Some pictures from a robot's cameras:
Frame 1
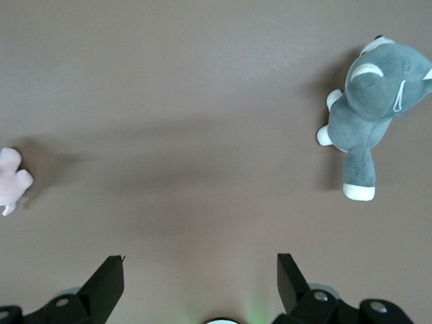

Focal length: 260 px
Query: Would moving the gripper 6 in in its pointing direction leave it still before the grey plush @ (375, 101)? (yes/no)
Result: yes
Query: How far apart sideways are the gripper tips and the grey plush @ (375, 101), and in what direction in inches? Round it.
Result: right: 10 in
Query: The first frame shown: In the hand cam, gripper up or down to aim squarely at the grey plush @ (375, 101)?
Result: up
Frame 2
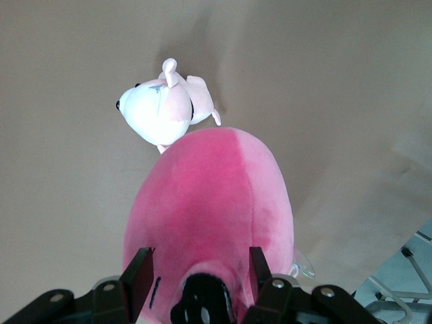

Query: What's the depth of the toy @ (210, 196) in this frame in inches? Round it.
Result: ~7 in
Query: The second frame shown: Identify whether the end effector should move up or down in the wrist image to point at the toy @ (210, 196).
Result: up
